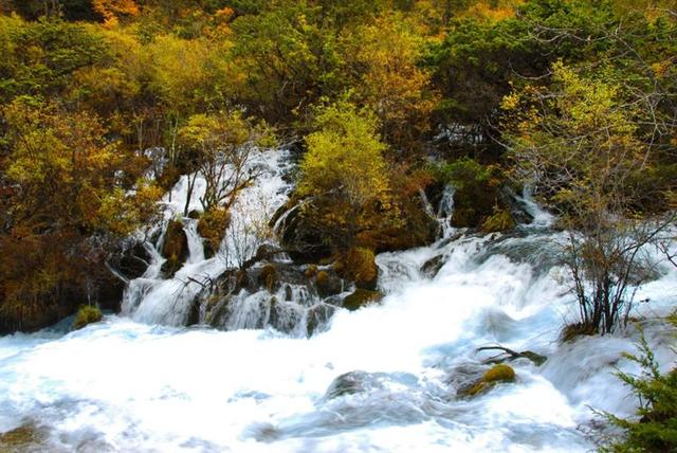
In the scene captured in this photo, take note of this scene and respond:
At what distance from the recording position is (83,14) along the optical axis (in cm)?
3816

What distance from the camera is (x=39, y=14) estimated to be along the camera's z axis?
36438mm

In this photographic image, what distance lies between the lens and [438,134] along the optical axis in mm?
23109

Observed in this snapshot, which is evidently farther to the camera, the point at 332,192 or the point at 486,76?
the point at 486,76

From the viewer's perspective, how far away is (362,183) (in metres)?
15.5

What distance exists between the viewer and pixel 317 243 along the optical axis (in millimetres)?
17031

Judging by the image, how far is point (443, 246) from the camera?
17.8 m

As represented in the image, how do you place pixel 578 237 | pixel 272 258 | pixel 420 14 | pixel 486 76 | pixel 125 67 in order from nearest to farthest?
1. pixel 578 237
2. pixel 272 258
3. pixel 486 76
4. pixel 125 67
5. pixel 420 14

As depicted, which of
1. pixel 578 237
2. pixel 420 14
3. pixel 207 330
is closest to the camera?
pixel 578 237

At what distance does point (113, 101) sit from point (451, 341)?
21.1 metres

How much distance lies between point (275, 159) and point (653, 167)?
579 inches

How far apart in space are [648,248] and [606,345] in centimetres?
609

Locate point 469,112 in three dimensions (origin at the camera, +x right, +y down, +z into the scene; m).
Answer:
(4.83, -4.20, 20.11)

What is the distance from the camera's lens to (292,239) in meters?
17.4

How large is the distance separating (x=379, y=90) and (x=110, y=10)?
26178mm

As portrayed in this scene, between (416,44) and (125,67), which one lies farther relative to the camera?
(125,67)

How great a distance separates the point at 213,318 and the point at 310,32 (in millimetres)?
13478

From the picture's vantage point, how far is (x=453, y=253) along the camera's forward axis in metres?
17.0

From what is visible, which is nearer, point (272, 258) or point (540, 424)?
point (540, 424)

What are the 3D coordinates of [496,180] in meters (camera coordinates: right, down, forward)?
(5.39, -1.57, 18.55)

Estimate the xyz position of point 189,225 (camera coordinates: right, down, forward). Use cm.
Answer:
(-506, -2, 1850)

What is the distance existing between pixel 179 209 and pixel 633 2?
2087 centimetres

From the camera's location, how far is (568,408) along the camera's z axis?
893 centimetres
